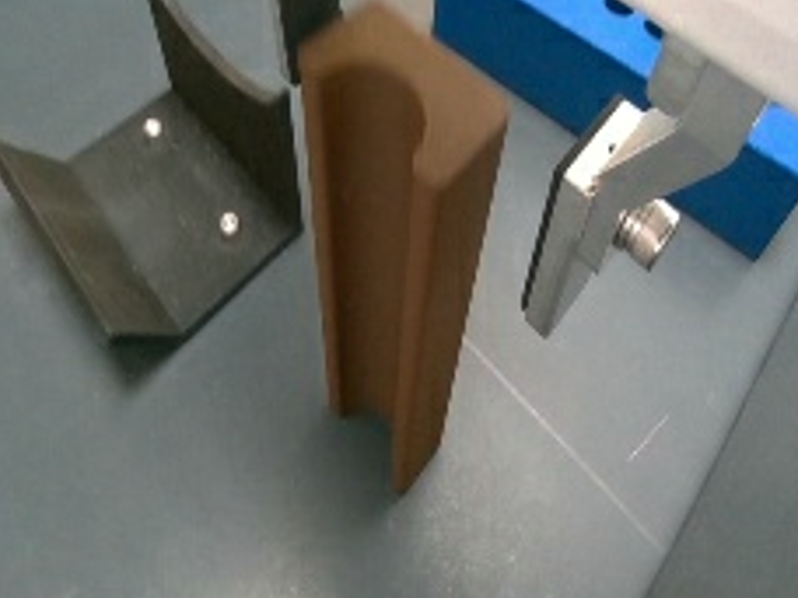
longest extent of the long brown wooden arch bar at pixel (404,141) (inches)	5.8
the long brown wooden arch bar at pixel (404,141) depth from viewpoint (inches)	5.6
